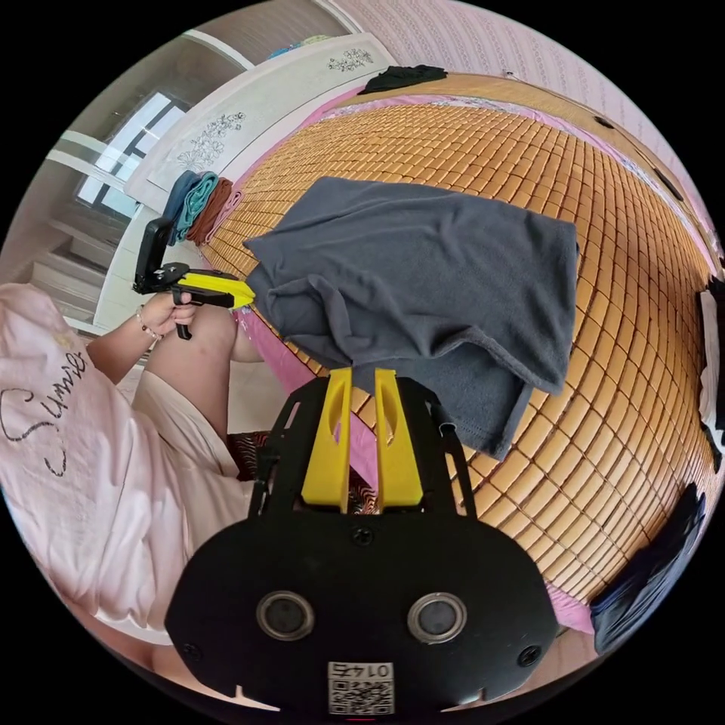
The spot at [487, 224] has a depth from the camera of 199 mm.
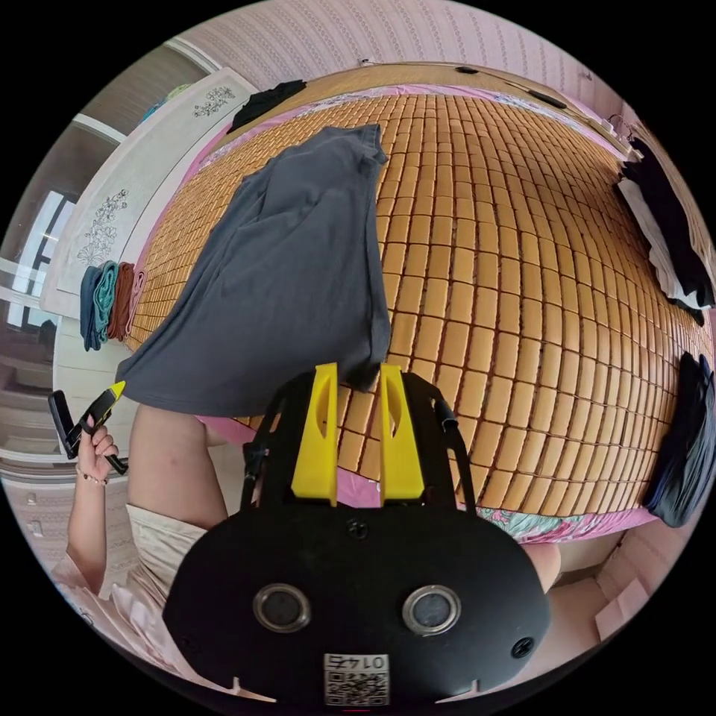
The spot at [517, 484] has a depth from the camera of 139 mm.
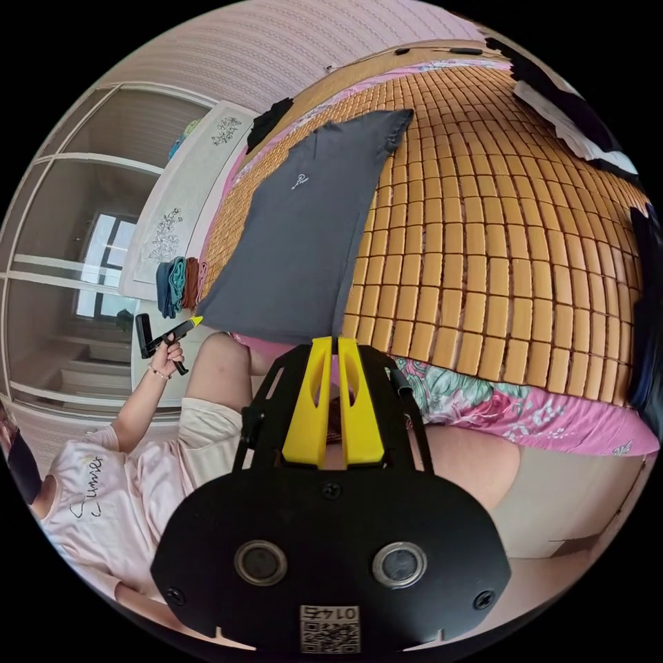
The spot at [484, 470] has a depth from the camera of 125 mm.
